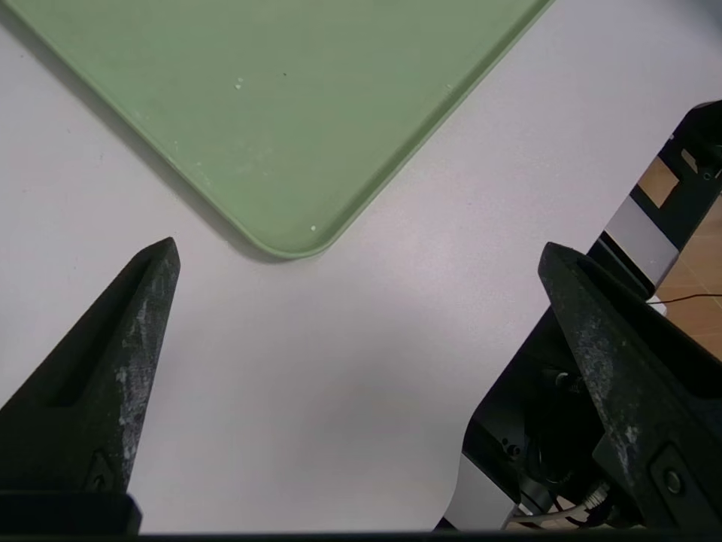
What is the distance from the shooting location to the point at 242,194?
0.267 metres

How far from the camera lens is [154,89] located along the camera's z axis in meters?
0.255

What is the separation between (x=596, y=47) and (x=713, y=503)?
381 millimetres

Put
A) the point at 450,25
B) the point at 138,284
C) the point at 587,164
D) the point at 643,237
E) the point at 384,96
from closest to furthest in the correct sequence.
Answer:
the point at 138,284, the point at 384,96, the point at 450,25, the point at 587,164, the point at 643,237

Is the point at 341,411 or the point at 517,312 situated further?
the point at 517,312

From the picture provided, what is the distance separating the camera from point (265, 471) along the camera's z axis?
261mm

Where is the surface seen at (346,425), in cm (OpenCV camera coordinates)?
(-0.9, 8.9, 28.0)

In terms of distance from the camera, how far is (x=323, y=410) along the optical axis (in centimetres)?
27.6

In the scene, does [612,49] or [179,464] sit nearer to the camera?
[179,464]

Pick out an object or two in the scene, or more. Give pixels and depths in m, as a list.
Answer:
- green tray [265, 98]: 0.277 m

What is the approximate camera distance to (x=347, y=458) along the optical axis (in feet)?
0.914

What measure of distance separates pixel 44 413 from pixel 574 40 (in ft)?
1.331

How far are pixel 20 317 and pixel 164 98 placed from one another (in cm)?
13.5

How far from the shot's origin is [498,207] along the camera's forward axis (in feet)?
1.081

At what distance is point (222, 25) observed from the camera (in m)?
0.271

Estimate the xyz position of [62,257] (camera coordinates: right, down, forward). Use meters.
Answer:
(-0.152, -0.007, 0.234)

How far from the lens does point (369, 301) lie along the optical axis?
0.291m

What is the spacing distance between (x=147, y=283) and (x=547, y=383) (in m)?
0.422
